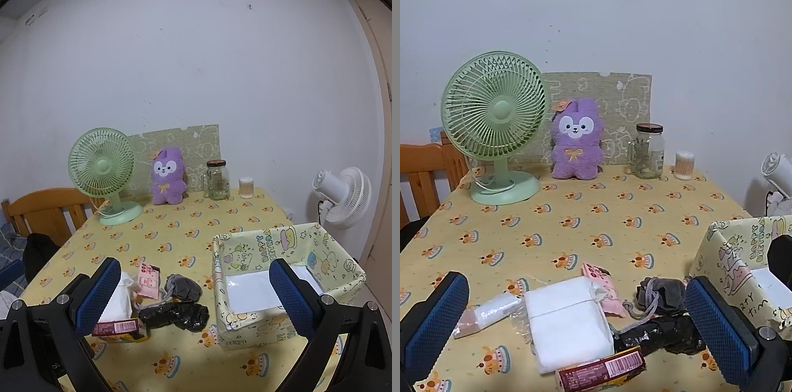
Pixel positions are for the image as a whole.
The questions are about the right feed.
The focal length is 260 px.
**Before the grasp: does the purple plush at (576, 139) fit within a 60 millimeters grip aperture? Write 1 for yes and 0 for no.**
0

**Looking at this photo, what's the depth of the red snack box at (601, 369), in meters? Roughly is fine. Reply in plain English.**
The depth of the red snack box at (601, 369) is 0.18 meters.

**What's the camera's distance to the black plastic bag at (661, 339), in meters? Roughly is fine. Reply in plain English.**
The black plastic bag at (661, 339) sits 0.22 meters from the camera.

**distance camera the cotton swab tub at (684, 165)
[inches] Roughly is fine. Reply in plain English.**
The z-distance from the camera to the cotton swab tub at (684, 165) is 26 inches.

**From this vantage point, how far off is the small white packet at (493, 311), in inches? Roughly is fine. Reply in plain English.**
The small white packet at (493, 311) sits 11 inches from the camera.

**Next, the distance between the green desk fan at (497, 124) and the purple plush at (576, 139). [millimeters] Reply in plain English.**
The straight-line distance between the green desk fan at (497, 124) and the purple plush at (576, 139) is 250 millimeters.

